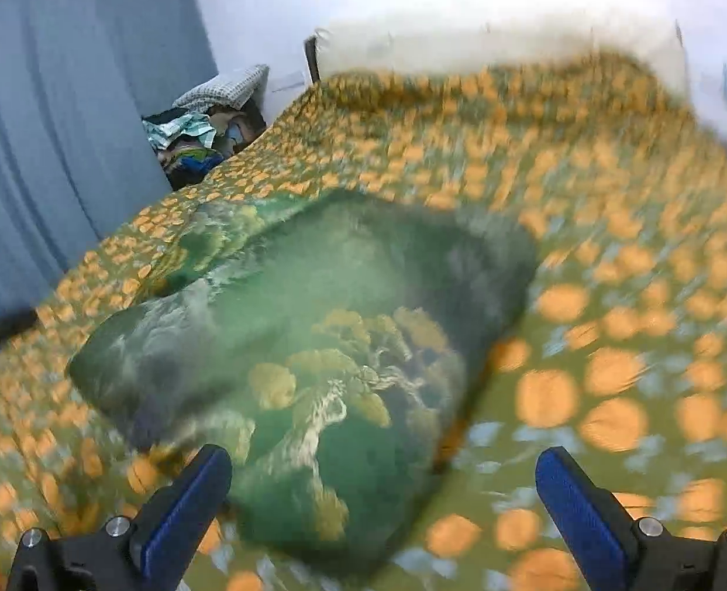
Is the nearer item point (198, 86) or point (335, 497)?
point (335, 497)

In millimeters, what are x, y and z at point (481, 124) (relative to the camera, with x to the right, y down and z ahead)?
(332, -507, 924)

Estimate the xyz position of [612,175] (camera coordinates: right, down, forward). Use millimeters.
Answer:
(459, -244, 530)

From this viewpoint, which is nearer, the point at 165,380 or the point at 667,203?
the point at 165,380

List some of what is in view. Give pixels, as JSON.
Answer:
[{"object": "blue curtain", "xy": [26, 135]}]

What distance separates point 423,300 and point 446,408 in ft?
0.21

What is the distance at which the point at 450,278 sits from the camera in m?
0.23

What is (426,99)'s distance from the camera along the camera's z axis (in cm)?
106.1

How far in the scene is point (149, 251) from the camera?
2.285 ft

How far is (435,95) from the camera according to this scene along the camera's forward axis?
3.383 ft

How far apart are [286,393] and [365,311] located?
6.2cm

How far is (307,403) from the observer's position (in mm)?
164

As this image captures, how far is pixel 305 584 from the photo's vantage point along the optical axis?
0.15m

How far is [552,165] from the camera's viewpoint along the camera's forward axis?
1.962ft

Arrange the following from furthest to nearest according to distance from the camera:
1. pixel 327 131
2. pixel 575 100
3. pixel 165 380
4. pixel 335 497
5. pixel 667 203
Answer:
1. pixel 327 131
2. pixel 575 100
3. pixel 667 203
4. pixel 165 380
5. pixel 335 497

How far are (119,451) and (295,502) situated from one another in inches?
9.92

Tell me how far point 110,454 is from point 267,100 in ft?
7.36

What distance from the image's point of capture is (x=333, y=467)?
0.484ft
